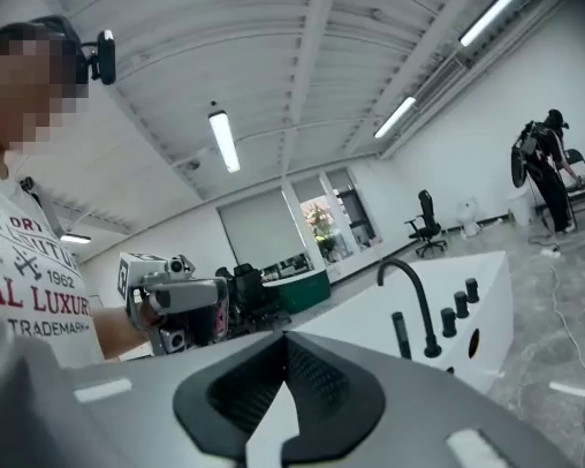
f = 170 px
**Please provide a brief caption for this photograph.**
Gripper view of a white workshop

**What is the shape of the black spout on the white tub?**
The spout is curved in an arch, resembling a hook.

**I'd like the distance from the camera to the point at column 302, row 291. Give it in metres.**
roughly 2.94 meters

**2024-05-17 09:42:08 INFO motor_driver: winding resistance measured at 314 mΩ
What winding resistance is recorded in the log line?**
314 mΩ

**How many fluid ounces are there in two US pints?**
There are 32 US fluid ounces in two US pints.

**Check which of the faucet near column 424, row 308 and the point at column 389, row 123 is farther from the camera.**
the point at column 389, row 123

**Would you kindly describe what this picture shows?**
A wide-angle view over a gripper's dark jaws shows a bright white room with a person in a printed white shirt holding a device, a white tub with black fittings, office chairs and another person in the background.

